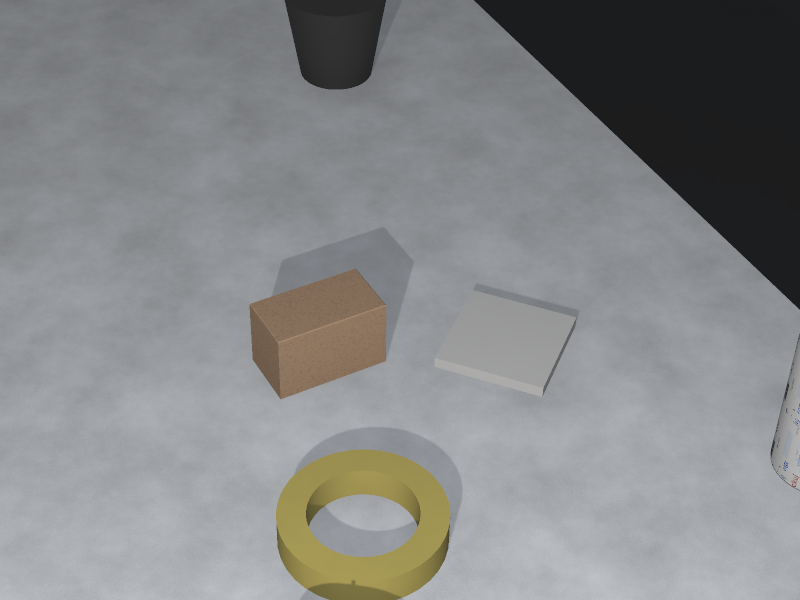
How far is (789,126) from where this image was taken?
2681mm

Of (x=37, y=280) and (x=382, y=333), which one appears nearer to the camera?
(x=382, y=333)

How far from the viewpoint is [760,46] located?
2876 mm

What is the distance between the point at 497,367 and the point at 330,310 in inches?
5.25

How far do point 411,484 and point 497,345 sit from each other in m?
0.171

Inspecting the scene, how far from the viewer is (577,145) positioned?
1409mm

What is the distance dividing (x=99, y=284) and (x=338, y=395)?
22.9cm

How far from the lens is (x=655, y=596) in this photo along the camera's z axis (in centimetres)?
102.4

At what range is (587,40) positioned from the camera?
9.453 ft

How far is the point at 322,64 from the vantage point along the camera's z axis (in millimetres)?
1449

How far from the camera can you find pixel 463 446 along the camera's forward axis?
112.3 cm

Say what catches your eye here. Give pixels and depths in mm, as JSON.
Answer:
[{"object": "tile", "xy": [506, 343], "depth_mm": 1194}]

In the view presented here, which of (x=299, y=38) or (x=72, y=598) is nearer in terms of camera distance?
(x=72, y=598)

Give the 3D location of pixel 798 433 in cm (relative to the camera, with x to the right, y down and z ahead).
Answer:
(27.0, 9.0, 106.5)

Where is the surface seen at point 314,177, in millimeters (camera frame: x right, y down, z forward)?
(-74, -106, 1365)

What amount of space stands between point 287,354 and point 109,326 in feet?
0.547

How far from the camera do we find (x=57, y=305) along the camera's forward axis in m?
1.232

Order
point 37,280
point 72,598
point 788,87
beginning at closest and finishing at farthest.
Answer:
point 72,598, point 37,280, point 788,87
